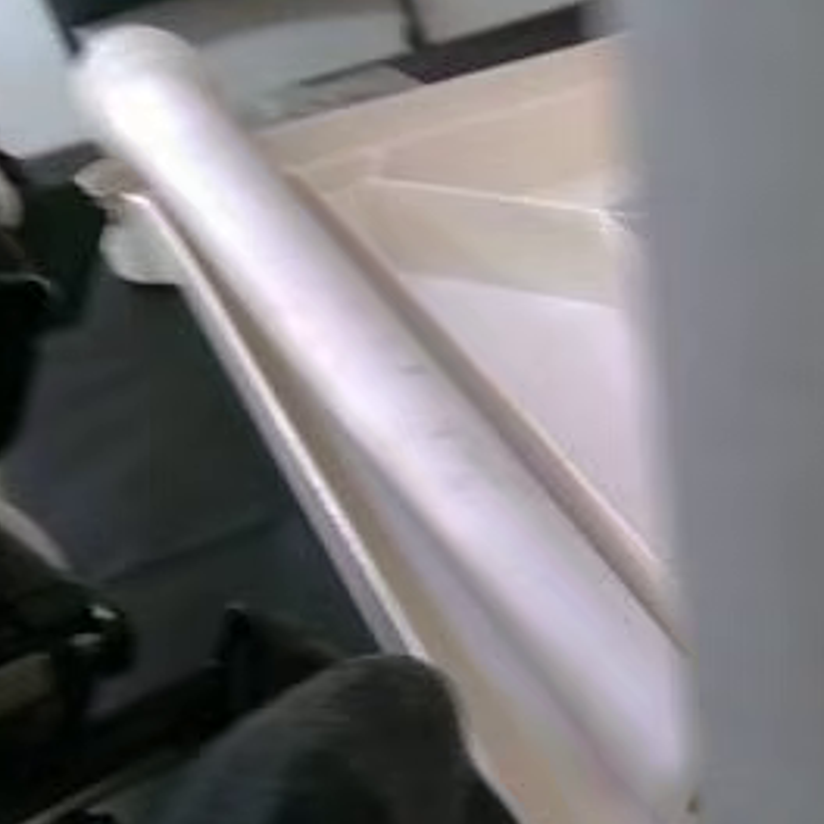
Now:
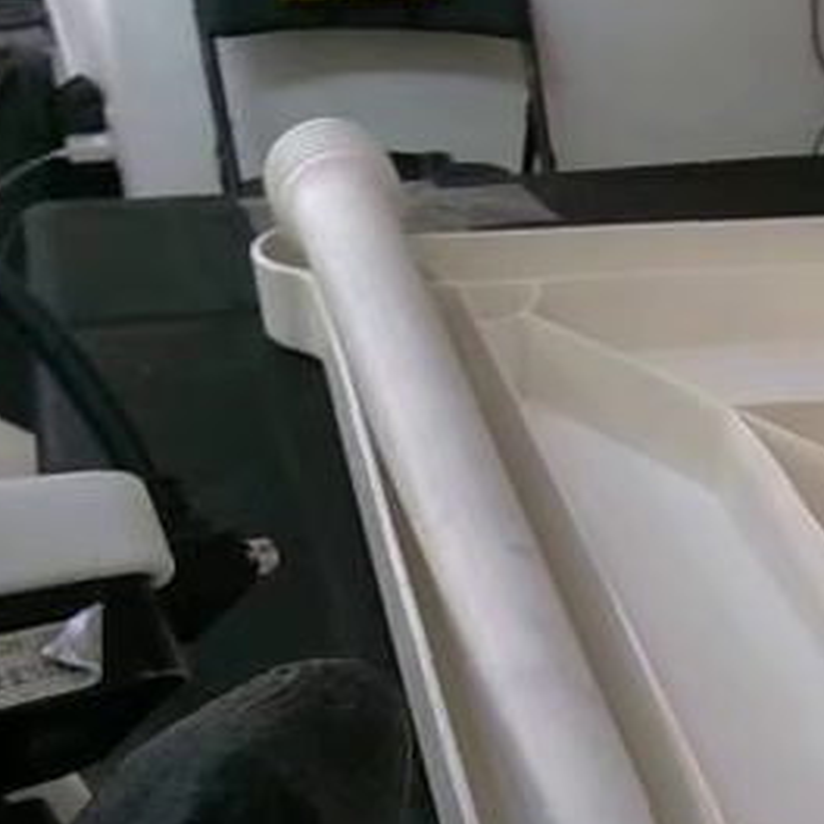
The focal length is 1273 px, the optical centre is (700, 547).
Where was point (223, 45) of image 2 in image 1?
[83, 36]
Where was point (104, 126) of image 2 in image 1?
out of view
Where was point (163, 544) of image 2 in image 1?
out of view
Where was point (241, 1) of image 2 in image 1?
out of view
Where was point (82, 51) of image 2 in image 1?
out of view
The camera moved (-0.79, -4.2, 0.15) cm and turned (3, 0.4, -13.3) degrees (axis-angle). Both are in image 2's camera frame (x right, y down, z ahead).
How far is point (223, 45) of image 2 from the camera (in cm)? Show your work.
Same point in image 1: (83, 36)
Lens distortion: small
Without the rotation = (83, 36) rotated by (-3, -0.4, 13.3) degrees = (210, -16)
Parallax in y = -16 - 45 = -61 px
Pixels from centre = -16 - 547 = -563 px
Depth = (focal length * move down - pixels from centre * move ahead) / parallax = (1273 * (-4.2) - (-563) * 0.15) / (-61) = (-5346.6 - (-84.45)) / (-61) = -5262.15 / (-61) = 86.3 cm
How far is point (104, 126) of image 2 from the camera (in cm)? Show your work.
Same point in image 1: out of view, so can't triangulate
Depth by eye ~ 92.2 cm
